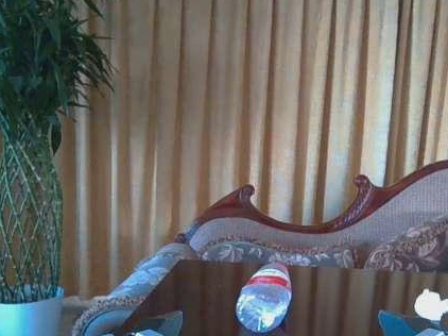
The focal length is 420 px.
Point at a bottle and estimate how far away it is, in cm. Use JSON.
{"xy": [262, 306], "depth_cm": 54.8}
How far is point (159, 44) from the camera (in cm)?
248.8
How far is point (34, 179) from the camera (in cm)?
190.5
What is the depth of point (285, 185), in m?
2.595
